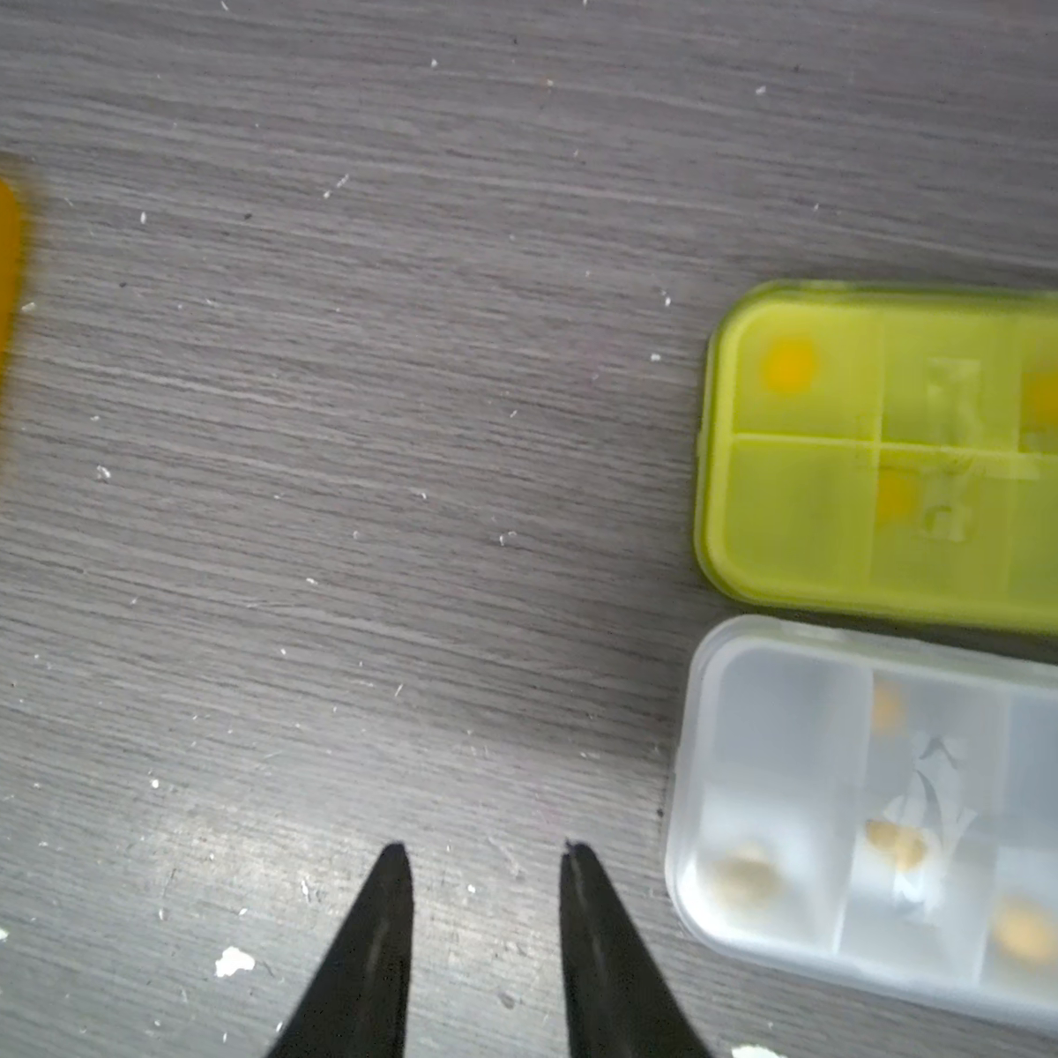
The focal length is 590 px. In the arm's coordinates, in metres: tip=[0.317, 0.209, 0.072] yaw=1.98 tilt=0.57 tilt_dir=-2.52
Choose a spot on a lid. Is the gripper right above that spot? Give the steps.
Lid: pixel (919, 809)
Going straight down, the gripper lands at: (539, 766)
Error right in the image ≈ 0.081 m
Error up in the image ≈ 0.000 m
Image right, in the arm's axes = (cos(yaw), sin(yaw)) = (cos(1.98), sin(1.98)) = (-0.398, 0.917)
Image up, in the arm's axes = (-sin(yaw), cos(yaw)) = (-0.917, -0.398)
Move = error right × image right + error up × image up = 0.081 × (-0.398, 0.917) + 0.000 × (-0.917, -0.398) = (-0.032, 0.074) m
Goal = tip + move = (0.317, 0.209) + (-0.032, 0.074) = (0.285, 0.283) m
Length of the move = √((-0.032)² + 0.074²) = 0.081 m
Lined up (within 0.02 m)? 0.081 ≥ 0.02, so no
